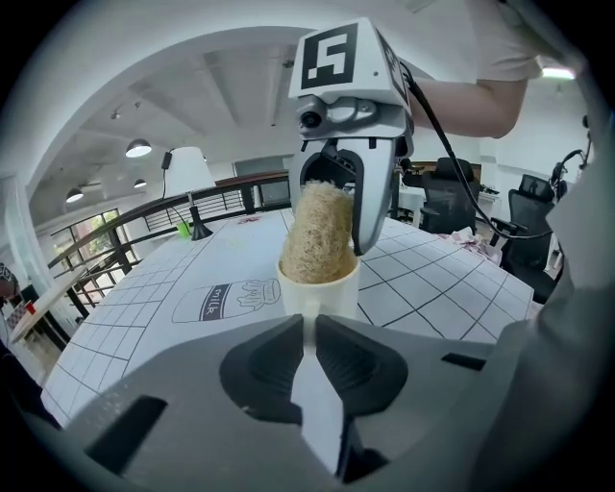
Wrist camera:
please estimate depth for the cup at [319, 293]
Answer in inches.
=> 4.7 inches
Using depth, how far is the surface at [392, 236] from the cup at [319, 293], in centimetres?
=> 35.2 centimetres
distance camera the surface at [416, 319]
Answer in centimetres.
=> 15.1 centimetres
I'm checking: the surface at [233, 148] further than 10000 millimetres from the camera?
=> no
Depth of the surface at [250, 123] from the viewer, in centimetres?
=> 404.8 centimetres
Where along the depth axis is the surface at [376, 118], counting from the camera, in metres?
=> 0.085 metres
